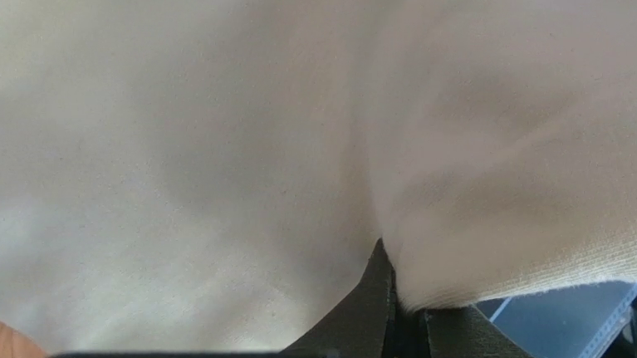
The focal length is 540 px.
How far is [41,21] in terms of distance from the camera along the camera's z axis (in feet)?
0.521

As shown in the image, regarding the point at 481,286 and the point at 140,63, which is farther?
the point at 140,63

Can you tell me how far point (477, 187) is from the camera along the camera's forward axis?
0.106 m

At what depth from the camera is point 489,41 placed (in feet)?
0.372

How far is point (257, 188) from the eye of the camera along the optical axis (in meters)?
0.183

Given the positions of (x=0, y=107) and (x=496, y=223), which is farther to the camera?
(x=0, y=107)

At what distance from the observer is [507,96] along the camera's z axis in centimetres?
10.7

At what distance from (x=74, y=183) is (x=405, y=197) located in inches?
4.04

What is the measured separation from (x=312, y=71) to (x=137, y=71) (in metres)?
0.051

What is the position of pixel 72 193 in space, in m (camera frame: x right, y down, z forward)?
(-0.070, 0.004, 0.170)

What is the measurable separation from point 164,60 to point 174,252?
0.061 m

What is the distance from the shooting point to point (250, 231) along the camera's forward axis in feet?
0.609

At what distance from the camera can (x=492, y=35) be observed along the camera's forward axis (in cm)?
11.4

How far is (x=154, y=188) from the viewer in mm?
178

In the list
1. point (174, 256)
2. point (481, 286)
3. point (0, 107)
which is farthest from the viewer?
point (174, 256)

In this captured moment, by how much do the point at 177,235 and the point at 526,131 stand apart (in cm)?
12.2

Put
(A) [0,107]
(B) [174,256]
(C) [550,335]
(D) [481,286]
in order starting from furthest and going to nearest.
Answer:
(C) [550,335], (B) [174,256], (A) [0,107], (D) [481,286]

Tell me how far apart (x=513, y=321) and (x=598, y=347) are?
332mm

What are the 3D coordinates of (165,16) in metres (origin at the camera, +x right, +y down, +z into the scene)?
(-0.044, -0.048, 0.169)

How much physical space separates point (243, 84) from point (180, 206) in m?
0.044

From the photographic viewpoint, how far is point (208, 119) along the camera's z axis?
177 mm

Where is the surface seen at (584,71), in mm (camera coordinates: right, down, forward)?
(53, -21, 100)

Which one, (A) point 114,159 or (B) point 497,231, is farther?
(A) point 114,159
